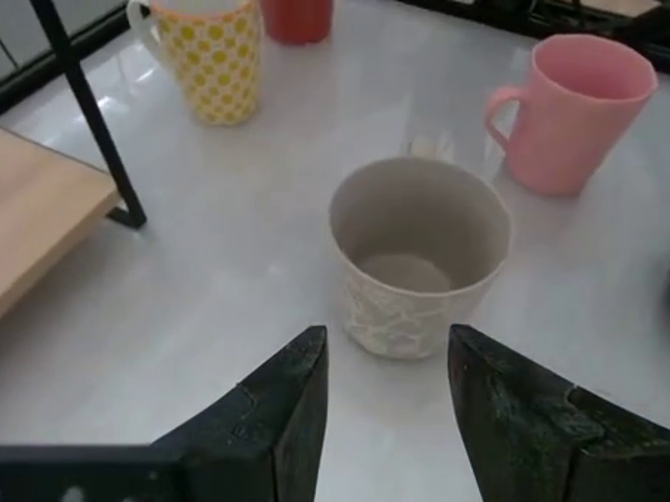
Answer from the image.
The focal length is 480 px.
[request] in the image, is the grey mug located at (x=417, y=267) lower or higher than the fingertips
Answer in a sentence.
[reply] The grey mug located at (x=417, y=267) is higher in the image.
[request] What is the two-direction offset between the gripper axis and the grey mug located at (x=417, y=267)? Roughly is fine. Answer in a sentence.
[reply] It's 39 millimeters to the right and 59 millimeters down in the gripper's frame.
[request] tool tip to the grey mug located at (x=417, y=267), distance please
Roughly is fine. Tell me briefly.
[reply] Approximately 237 millimeters.
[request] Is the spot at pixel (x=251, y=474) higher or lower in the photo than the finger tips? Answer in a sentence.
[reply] The spot at pixel (x=251, y=474) is lower in the photo.
